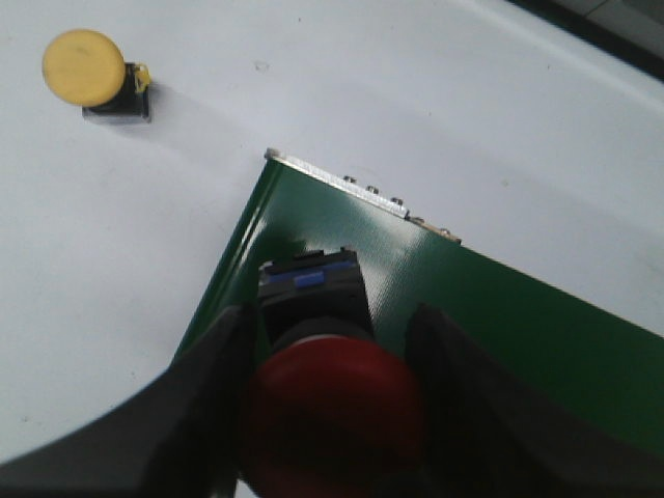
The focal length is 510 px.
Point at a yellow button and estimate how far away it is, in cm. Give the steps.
Location: (84, 62)
Endpoints: (43, 67), (123, 67)
Apparent size = 123 − 43 = 80 px
Real size ≈ 3.7 cm
Depth = focal length × real size ÷ apparent size = 510 × 3.7 ÷ 80 = 23.6 cm
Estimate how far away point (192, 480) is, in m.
0.077
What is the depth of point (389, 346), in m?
0.262
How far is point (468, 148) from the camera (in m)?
0.344
